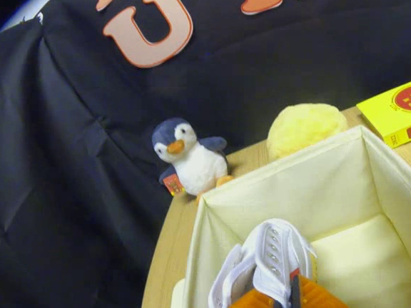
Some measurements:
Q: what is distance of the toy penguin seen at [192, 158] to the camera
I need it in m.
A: In camera coordinates, the toy penguin seen at [192, 158] has a depth of 0.518m.
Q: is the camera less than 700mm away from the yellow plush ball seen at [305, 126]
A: yes
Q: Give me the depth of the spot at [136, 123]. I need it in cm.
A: From the viewpoint of this photo, the spot at [136, 123] is 88.7cm away.
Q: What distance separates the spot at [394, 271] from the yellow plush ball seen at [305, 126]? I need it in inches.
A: A string stretched from the spot at [394, 271] to the yellow plush ball seen at [305, 126] would measure 11.6in.
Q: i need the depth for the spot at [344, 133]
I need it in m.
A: The estimated depth of the spot at [344, 133] from the camera is 0.190m.
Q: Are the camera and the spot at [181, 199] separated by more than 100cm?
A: no
